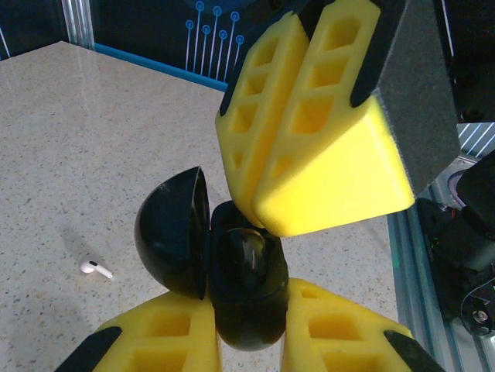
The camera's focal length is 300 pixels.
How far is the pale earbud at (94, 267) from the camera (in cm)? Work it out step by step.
Physical size ≈ 2.6 cm
Edges: (81, 265), (109, 271)
Size in pixels = √((109 - 81)² + (271 - 265)²) = 29 px
Distance = focal length · physical size / size in pixels = 300 · 2.6 / 29 = 26.9 cm
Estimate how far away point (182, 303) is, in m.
0.070
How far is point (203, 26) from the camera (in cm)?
61.3
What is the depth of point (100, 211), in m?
0.339
